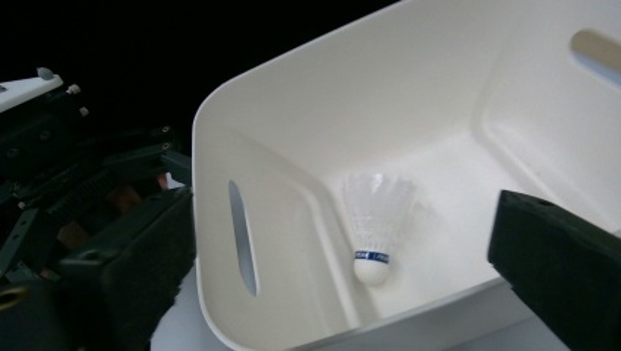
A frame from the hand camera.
How far is the shuttlecock at (375, 227) from me, looking through this camera? Answer in millimeters. Roughly is fine. Reply in plain English.
=> The camera is separated from the shuttlecock at (375, 227) by 265 mm.
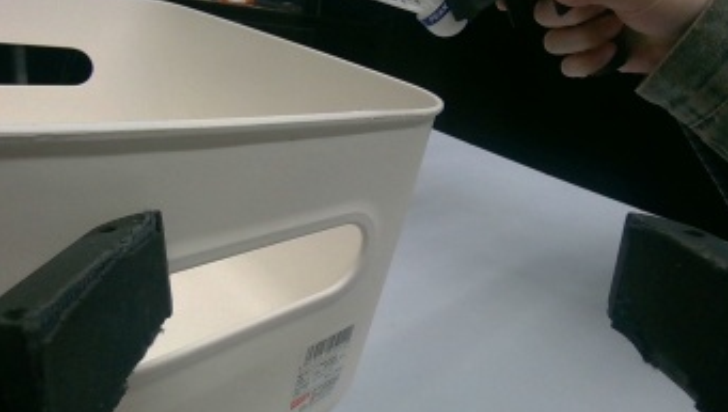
How far is point (188, 255) from me, looking through this camera? Answer in millimeters. Roughly is fine. Reply in plain English.
=> The camera is separated from point (188, 255) by 110 mm.
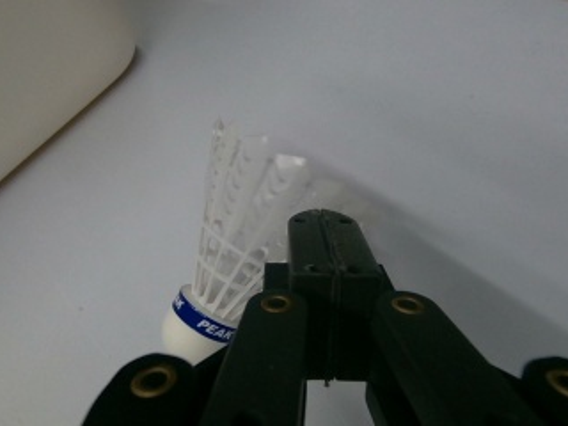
How far is the white plastic shuttlecock at (236, 258) from me, looking through this camera? Answer in millimeters. Roughly is fine. Reply in plain English.
=> The camera is separated from the white plastic shuttlecock at (236, 258) by 148 mm.
